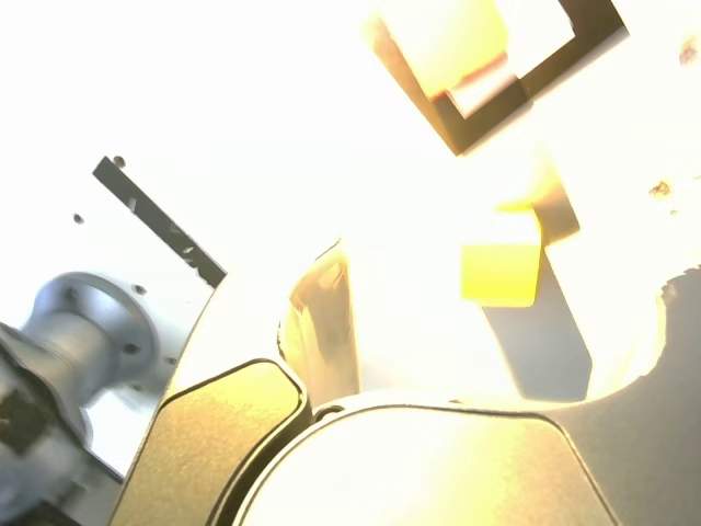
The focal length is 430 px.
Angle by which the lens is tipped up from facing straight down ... 30°
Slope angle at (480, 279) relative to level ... 8°
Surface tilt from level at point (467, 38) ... 1°
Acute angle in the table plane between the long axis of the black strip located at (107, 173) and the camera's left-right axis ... 46°
